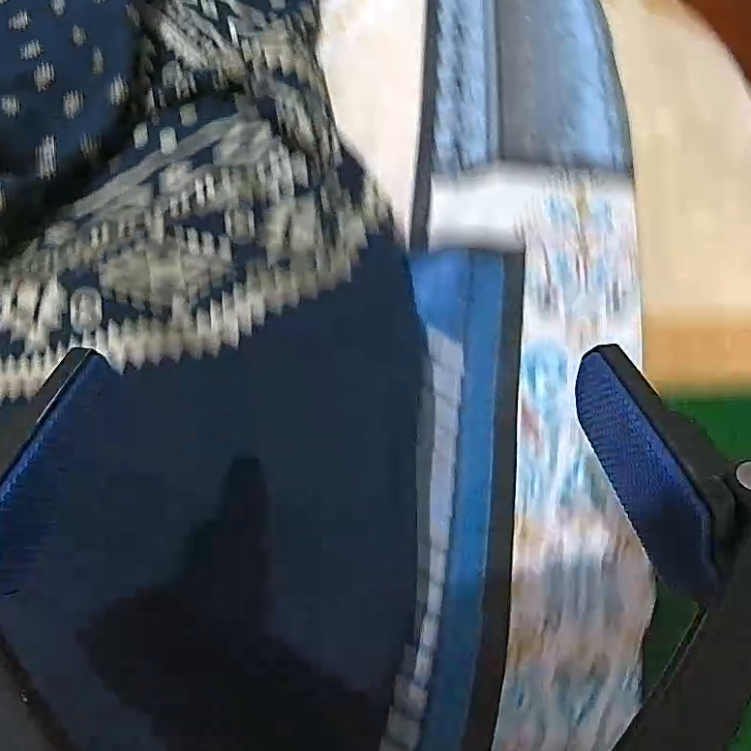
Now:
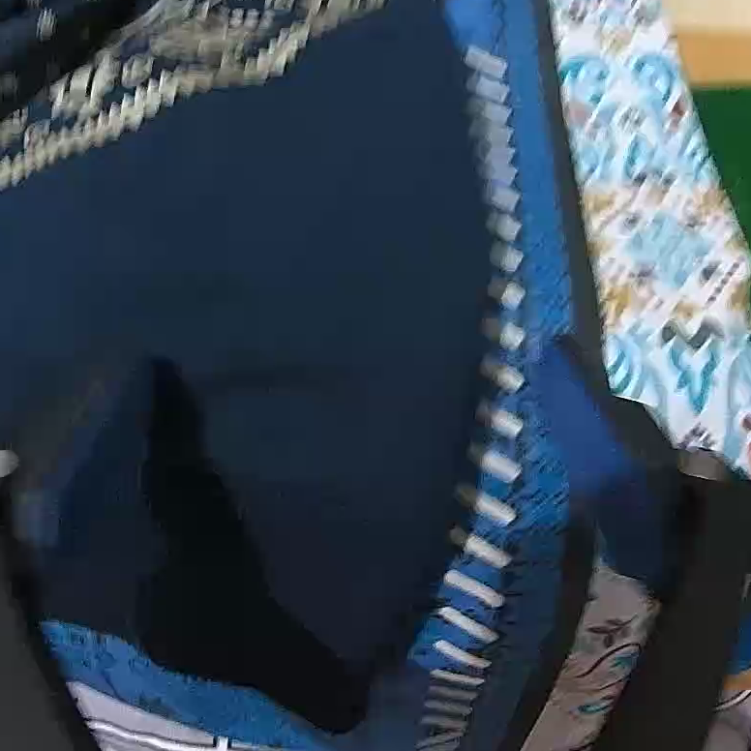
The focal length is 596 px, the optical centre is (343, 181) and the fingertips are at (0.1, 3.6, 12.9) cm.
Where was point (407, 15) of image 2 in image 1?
[370, 296]
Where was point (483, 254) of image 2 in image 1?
[410, 590]
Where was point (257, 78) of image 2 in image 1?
[210, 346]
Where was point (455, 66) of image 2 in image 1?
[413, 362]
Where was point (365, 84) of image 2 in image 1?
[317, 380]
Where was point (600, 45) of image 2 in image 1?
[566, 339]
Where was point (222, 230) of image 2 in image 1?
[168, 532]
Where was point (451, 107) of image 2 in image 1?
[400, 419]
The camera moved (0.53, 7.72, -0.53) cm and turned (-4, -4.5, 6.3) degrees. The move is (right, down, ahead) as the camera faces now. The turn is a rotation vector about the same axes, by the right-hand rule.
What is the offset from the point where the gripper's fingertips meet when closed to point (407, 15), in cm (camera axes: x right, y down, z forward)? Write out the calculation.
Match in image 1: (370, 296)
Lens distortion: small
With the camera's turn undone = (370, 296) rotated by (4, 4.5, -6.3) degrees = (427, 248)
Shift in y = 248 - 15 = 233 px
Pixels from centre = 248 - 181 = 67 px
Depth = (focal length * move down - pixels from centre * move ahead) / shift = (596 * 7.72 - 67 * (-0.53)) / 233 = (4601.12 - (-35.51)) / 233 = 4636.63 / 233 = 19.9 cm
Right of the camera ≈ 2.2 cm
Down from the camera ≈ -5.7 cm
Offset = (right, down, depth) - fingertips = (2.2, -5.7, 19.9) - (0.1, 3.6, 12.9) = (2.1, -9.3, 7.0) cm
Between the fingers? no
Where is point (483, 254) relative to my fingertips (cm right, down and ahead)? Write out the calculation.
Match in image 1: (410, 590)
Lens distortion: too large to triangulate
Depth by eye ≈ 14.5 cm
Right of the camera = (x - centre x) * depth / focal length = (483 - 343) * 14.5 / 596 = 3.4 cm
Down from the camera = (y - centre y) * depth / focal length = (254 - 181) * 14.5 / 596 = 1.8 cm
Offset = (right, down, depth) - fingertips = (3.4, 1.8, 14.5) - (0.1, 3.6, 12.9) = (3.3, -1.8, 1.6) cm
Between the fingers? no
